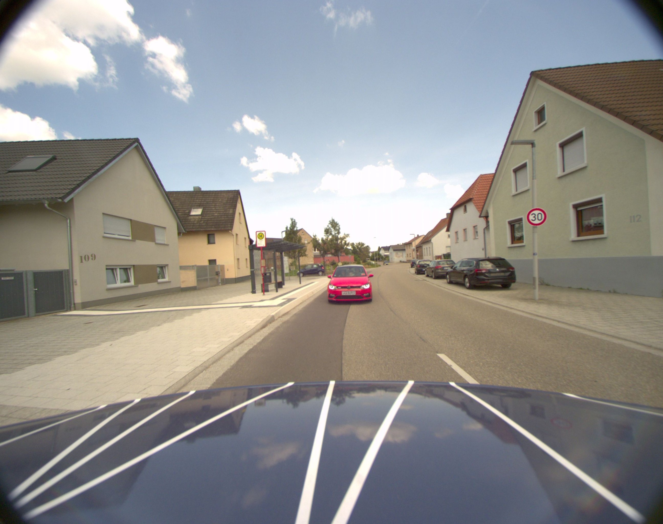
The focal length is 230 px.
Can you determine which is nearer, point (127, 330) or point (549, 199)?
point (127, 330)

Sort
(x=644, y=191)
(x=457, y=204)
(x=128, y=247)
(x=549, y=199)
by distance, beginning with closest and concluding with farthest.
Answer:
(x=644, y=191) → (x=549, y=199) → (x=128, y=247) → (x=457, y=204)

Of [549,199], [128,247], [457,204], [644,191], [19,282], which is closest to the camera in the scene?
[644,191]

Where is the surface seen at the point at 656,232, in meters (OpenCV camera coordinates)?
(9.67, -0.95, 6.95)

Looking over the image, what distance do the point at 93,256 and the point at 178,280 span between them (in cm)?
635

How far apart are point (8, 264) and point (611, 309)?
21.6 m

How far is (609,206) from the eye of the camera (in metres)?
8.14

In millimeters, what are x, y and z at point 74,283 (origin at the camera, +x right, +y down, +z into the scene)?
(-11056, 806, 9968)

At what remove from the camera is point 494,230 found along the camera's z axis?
14.6 metres

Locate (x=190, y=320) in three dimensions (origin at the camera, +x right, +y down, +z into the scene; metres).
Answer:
(-4.36, 1.71, 7.15)

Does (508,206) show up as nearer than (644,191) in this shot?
No

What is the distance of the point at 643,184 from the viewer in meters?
7.18

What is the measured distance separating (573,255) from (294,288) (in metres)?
13.5

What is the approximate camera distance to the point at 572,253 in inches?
378

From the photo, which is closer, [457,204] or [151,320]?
[151,320]

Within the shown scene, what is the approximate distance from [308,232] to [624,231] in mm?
63211

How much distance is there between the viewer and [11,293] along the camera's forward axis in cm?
842

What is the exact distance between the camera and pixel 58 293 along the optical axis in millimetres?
9684

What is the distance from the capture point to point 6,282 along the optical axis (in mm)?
8299

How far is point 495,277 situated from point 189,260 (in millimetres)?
24809

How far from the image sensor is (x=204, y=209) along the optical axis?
24274mm

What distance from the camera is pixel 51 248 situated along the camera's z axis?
9903 mm

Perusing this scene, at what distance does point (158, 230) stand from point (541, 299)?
2031 cm
